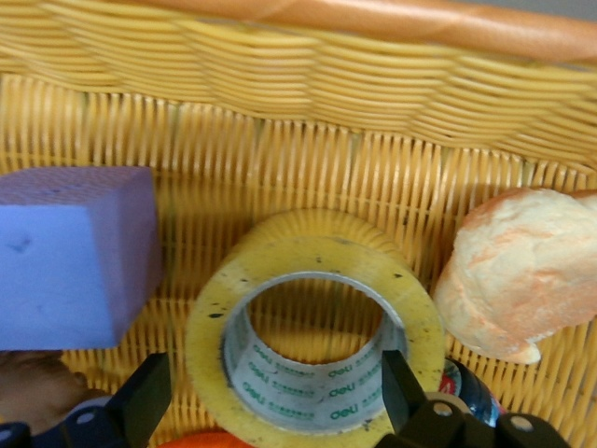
the purple cube at pixel (76, 253) left/right of gripper	Left
the tape at pixel (308, 250) L/R of the jaws	Right
fingertip move to the pale tan bread-like toy at pixel (522, 281) (L/R, U/D, F/B)	Right 10 cm / up 4 cm / back 2 cm
up/down move to align with the tape at pixel (308, 250) (tool frame)	Up 5 cm
